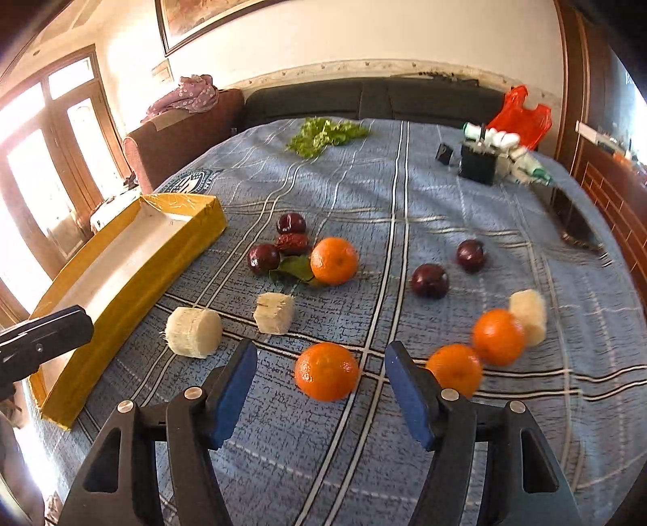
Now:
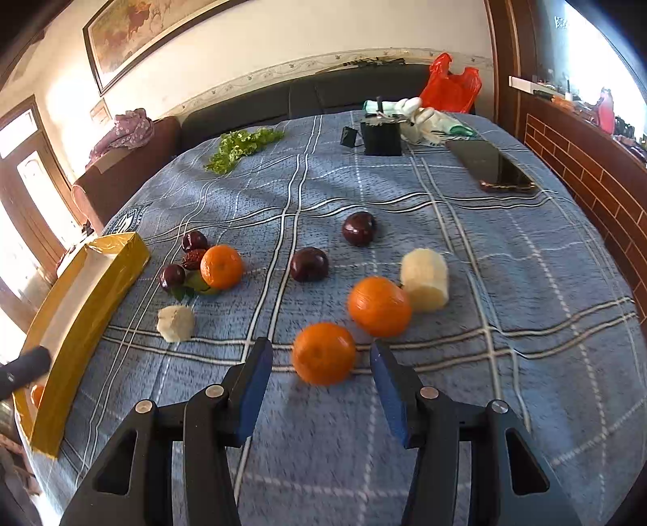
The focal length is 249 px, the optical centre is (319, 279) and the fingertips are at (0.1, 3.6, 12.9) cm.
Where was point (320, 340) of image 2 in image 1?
[462, 361]
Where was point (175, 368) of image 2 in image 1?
[266, 364]
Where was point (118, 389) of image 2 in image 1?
[178, 373]
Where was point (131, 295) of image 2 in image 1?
[199, 266]
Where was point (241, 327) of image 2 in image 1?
[357, 333]
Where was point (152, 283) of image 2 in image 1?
[229, 257]
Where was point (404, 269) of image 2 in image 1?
[513, 305]
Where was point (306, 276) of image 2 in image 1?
[427, 292]
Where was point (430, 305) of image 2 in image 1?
[531, 342]
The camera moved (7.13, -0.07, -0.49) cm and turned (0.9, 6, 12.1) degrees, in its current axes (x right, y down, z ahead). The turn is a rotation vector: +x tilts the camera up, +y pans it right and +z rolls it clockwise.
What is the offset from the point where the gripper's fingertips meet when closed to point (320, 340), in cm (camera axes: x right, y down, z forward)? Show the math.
Match in image 1: (462, 361)
Lens distortion: too large to triangulate
Estimated depth ≈ 12.4 cm
Right of the camera = (x − centre x) × depth ÷ focal length = (320 − 319) × 12.4 ÷ 249 = 0.0 cm
Down from the camera = (y − centre y) × depth ÷ focal length = (340 − 279) × 12.4 ÷ 249 = 3.0 cm
From the fingertips = (right, down, depth) − fingertips = (0.0, 3.0, 12.4) − (0.1, 3.6, 12.9) = (-0.1, -0.6, -0.5) cm
Would closing now pinch that exact spot? yes
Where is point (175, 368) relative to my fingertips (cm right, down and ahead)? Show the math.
Match in image 1: (266, 364)
Lens distortion: too large to triangulate
Estimated depth ≈ 15.8 cm
Right of the camera ≈ -11.0 cm
Down from the camera ≈ 6.8 cm
From the fingertips = (right, down, depth) − fingertips = (-11.0, 6.8, 15.8) − (0.1, 3.6, 12.9) = (-11.1, 3.2, 2.9) cm
Would closing now pinch that exact spot? no
